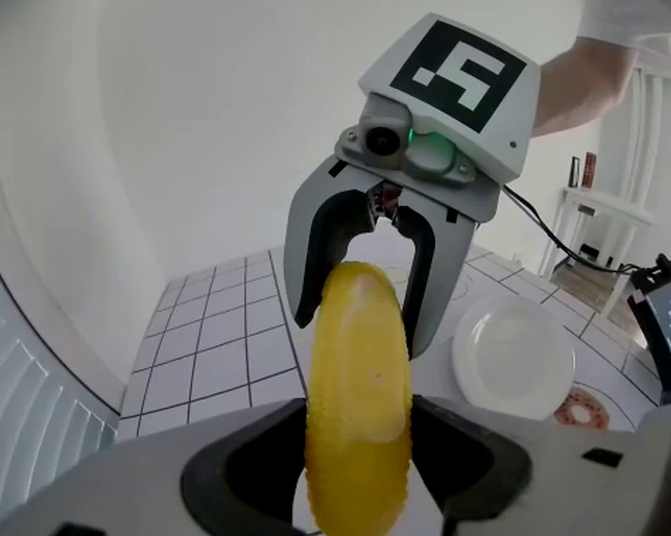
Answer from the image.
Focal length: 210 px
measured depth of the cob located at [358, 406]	70 mm
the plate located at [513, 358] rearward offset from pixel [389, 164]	38 mm
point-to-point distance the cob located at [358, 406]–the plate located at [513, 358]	188 mm
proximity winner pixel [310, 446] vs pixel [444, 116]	Pixel [310, 446]
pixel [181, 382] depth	183 mm
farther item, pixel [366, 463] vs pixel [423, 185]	Pixel [423, 185]
